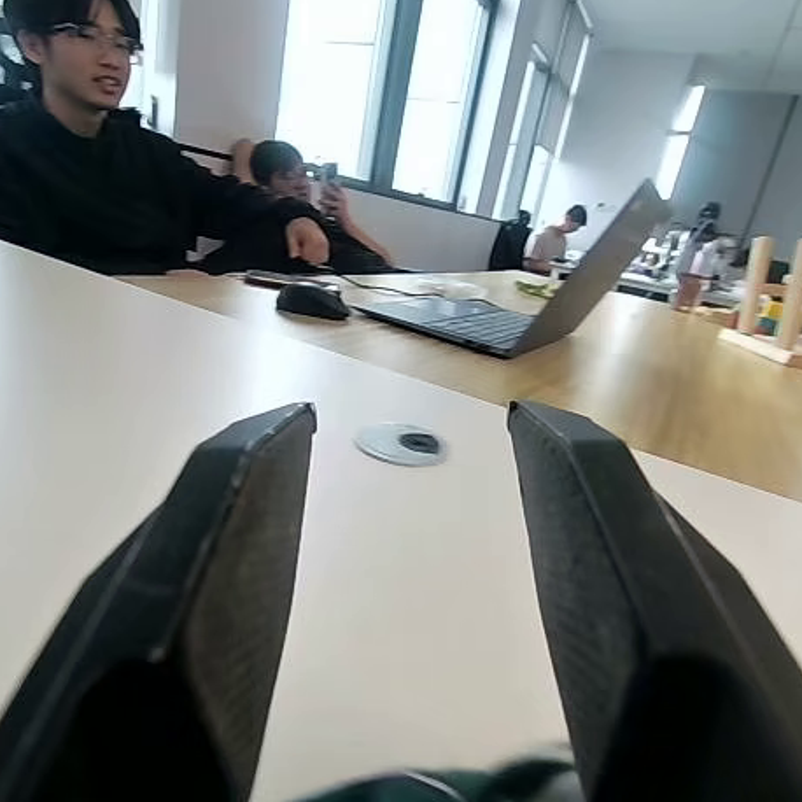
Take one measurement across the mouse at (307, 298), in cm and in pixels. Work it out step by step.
Actual size ≈ 8.1 cm
Opposite edges: (279, 294), (345, 305)
Size in pixels = √((345 - 279)² + (305 - 294)²) = 67 px
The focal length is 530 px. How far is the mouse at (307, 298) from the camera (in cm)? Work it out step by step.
Depth = focal length · actual size / size in pixels = 530 · 8.1 / 67 = 64.1 cm
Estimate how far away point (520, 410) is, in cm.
9.1
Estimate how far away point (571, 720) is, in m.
0.068
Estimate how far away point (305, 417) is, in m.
0.092
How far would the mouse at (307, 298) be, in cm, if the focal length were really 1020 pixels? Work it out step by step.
Depth = focal length · actual size / size in pixels = 1020 · 8.1 / 67 = 123.3 cm
